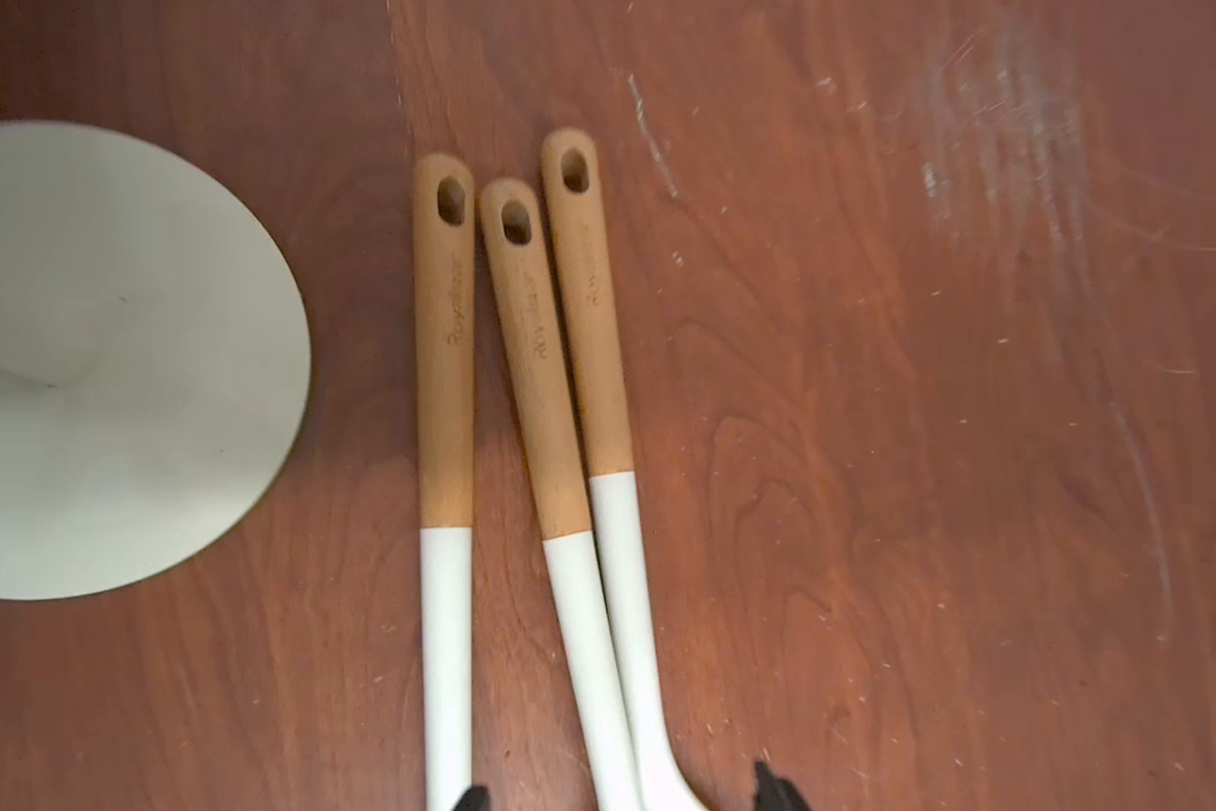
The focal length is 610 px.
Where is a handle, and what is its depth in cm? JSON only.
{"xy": [511, 205], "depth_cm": 22.8}
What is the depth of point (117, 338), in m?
0.200
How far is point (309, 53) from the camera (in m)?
0.229
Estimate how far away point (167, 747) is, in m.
0.194
